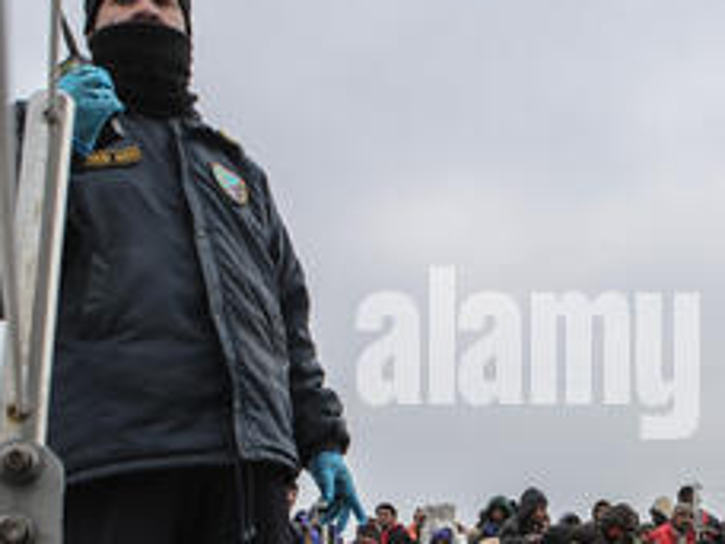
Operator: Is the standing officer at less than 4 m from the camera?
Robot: yes
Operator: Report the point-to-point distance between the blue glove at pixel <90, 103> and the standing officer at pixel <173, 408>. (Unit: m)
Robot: approximately 0.56 m
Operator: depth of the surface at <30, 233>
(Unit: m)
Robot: approximately 1.88 m
